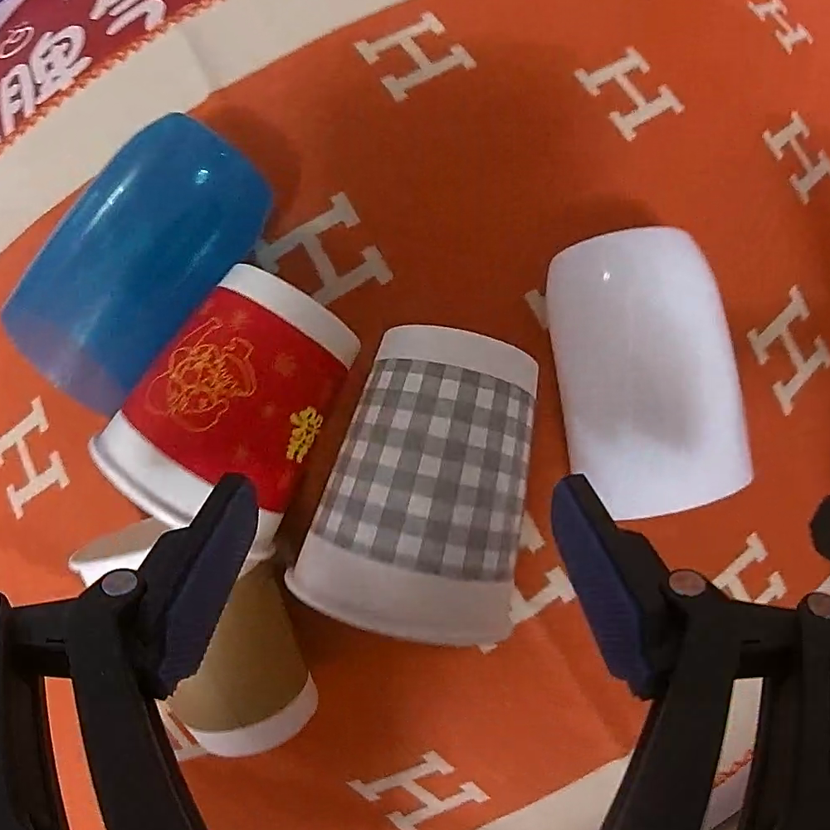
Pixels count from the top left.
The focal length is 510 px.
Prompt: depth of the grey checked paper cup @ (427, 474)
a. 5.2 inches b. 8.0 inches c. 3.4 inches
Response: a.

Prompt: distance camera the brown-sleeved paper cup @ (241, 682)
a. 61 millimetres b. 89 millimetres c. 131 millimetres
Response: c.

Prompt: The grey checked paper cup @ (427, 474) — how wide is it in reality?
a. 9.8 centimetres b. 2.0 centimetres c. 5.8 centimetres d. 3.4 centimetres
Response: c.

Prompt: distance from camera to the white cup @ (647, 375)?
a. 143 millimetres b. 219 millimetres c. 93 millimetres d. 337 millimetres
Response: a.

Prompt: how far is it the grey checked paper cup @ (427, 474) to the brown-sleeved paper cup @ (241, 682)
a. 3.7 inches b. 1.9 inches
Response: a.

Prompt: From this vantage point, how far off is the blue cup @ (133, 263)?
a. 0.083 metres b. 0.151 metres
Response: b.

